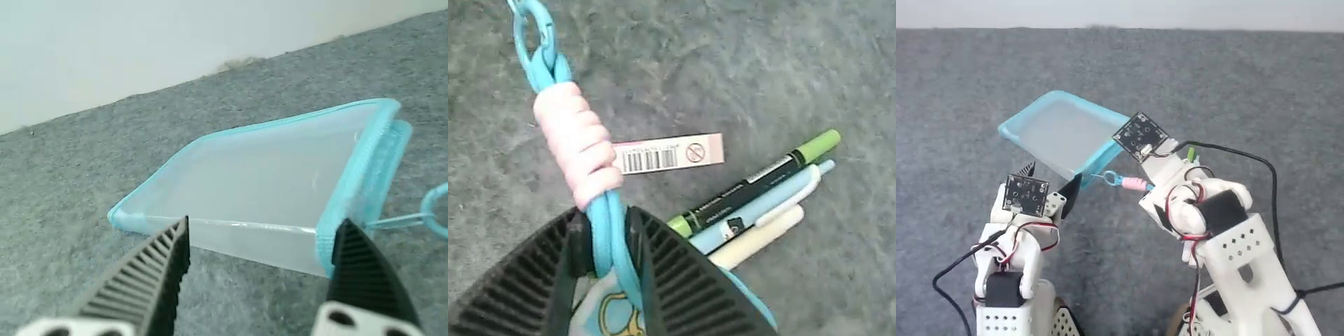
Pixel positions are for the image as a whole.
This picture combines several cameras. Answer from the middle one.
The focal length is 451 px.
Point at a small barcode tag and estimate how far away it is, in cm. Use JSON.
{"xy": [665, 154], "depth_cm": 23.5}
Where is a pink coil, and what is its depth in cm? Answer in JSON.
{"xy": [576, 145], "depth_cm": 12.5}
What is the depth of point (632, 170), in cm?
23.2
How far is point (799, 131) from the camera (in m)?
0.258
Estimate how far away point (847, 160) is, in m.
0.262
